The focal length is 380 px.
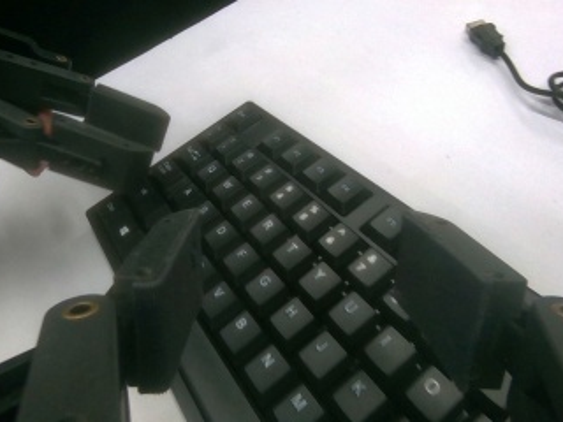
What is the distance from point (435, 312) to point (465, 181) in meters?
0.139

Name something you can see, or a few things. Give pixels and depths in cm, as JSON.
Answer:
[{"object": "loose USB plug", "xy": [484, 32], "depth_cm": 26.8}]

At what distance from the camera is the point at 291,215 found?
188 mm

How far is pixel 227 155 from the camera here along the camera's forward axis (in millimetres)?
222

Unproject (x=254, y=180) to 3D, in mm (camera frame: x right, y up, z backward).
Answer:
(-15, 16, -204)

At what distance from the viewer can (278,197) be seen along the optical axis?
0.192 meters

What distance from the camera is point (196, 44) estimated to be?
0.370m

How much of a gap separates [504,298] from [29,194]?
0.997ft

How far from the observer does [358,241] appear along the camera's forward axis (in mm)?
168

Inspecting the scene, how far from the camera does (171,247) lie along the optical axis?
0.079 metres

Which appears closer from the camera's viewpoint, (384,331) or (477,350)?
(477,350)

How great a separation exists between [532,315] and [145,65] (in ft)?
1.244

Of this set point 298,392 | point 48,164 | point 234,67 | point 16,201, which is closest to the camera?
point 298,392

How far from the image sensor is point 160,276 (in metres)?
0.068

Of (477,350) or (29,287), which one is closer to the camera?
(477,350)

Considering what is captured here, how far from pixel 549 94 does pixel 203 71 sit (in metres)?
0.254

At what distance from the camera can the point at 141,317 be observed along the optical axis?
6.6cm

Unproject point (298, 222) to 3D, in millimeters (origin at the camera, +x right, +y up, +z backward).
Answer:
(8, -5, -180)
